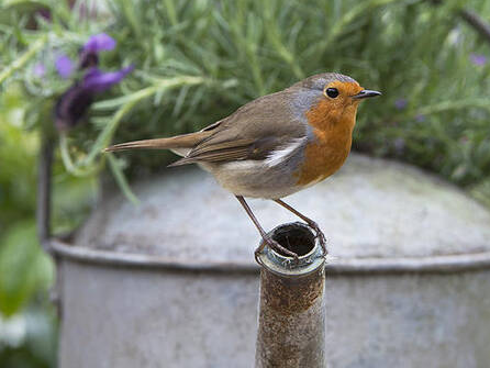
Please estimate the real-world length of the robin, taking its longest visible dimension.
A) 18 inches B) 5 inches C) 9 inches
B
